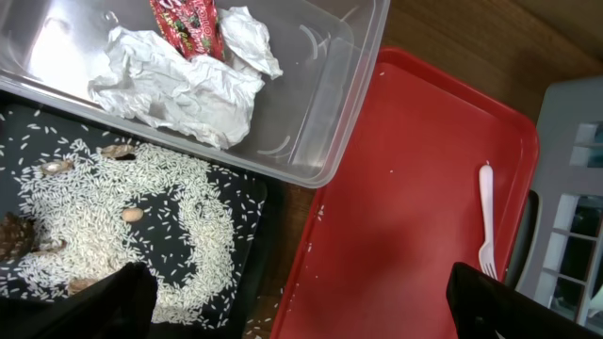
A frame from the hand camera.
**Question:** To center the red wrapper located at [185, 17] on the gripper's axis, what sideways and vertical motion is required? In mm, please. Answer in JSON. Positive means right and down.
**Answer:** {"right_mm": -104, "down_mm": -76}

**Question:** What's the along-axis gap between the gripper tips and the red wrapper located at [185, 17]? In mm, please. Answer in JSON.
**Answer:** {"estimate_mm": 231}

